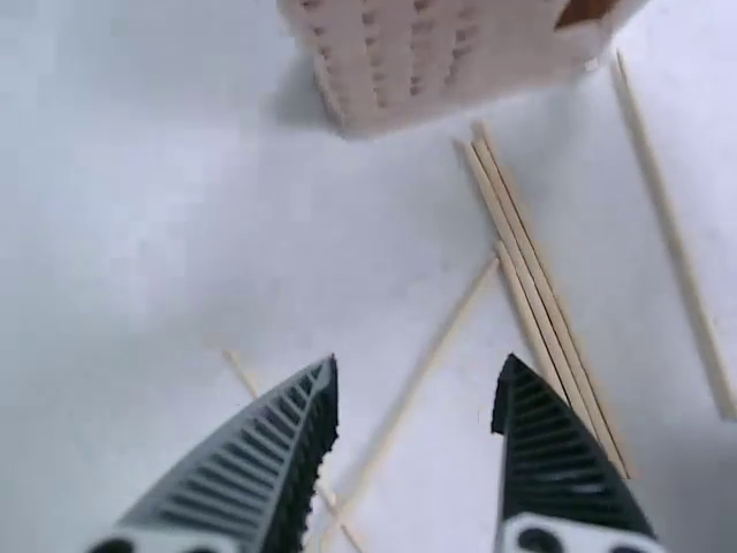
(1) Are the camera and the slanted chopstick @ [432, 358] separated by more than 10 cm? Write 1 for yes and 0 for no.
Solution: 1
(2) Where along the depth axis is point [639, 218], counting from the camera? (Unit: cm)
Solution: It's 28.9 cm away.
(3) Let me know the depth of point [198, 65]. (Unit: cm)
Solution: 31.8 cm or so.
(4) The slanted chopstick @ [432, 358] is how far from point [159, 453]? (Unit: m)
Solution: ~0.168 m
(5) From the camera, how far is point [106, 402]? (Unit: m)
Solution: The camera is 0.309 m from point [106, 402].
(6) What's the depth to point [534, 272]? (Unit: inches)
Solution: Maybe 11.5 in.
